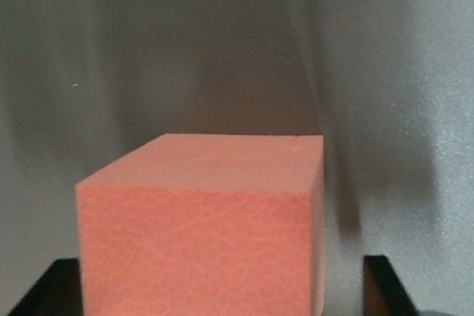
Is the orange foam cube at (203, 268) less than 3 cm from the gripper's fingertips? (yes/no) No
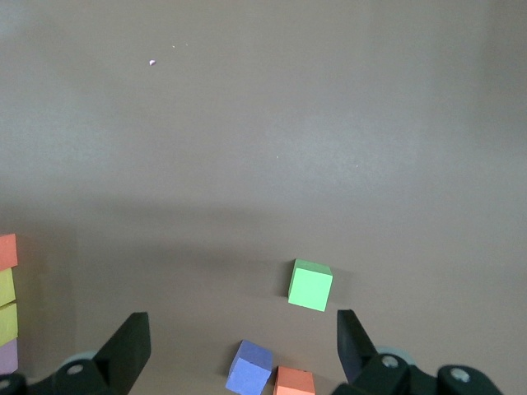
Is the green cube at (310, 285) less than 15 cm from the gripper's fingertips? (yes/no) No
